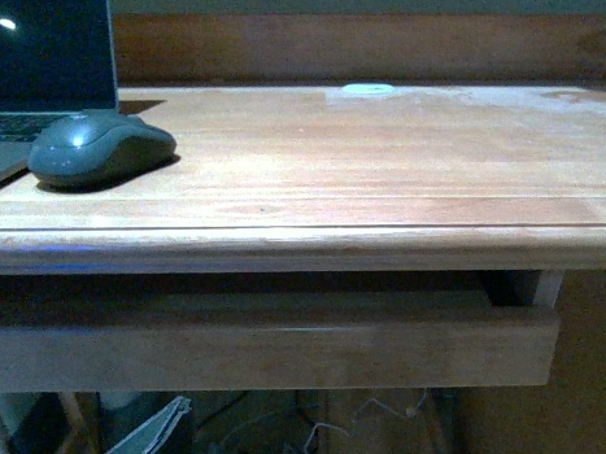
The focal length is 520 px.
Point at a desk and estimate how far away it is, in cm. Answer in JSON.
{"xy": [371, 350], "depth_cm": 30.9}
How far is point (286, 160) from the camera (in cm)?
37.9
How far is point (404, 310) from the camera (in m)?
0.311
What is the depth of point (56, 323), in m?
0.298
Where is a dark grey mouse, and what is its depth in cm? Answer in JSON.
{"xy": [100, 147], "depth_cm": 31.2}
